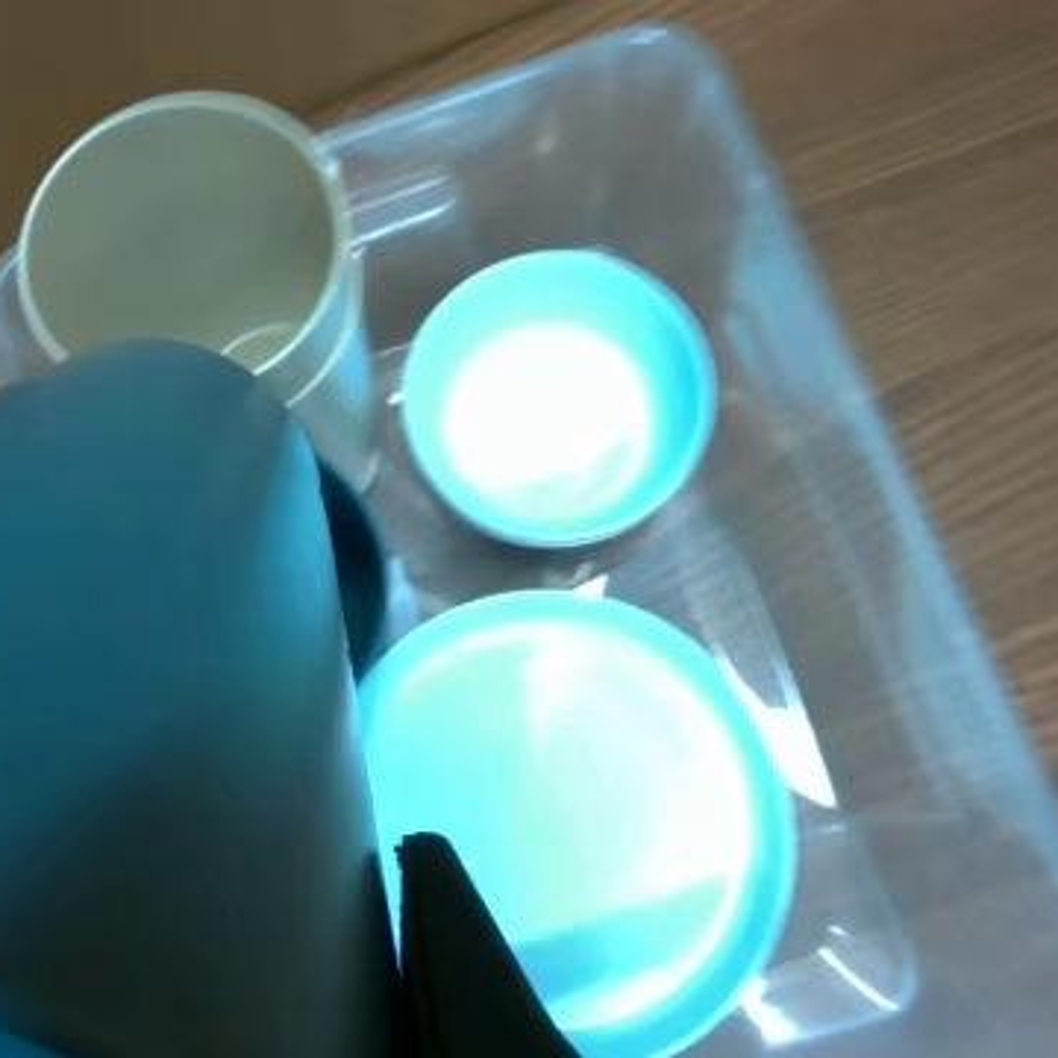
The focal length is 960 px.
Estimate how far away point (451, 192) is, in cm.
37.8
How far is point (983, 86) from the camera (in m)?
0.460
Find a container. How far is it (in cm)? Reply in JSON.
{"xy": [950, 956], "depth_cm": 38.5}
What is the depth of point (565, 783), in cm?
40.0
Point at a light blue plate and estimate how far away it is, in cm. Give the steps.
Pixel: (565, 747)
Opposite edges: (423, 624), (759, 970)
Size in pixels = sqrt((759 - 423)**2 + (970 - 624)**2) = 482 px
Real size ~ 18.5 cm
Depth = focal length * real size / size in pixels = 960 * 18.5 / 482 = 36.8 cm
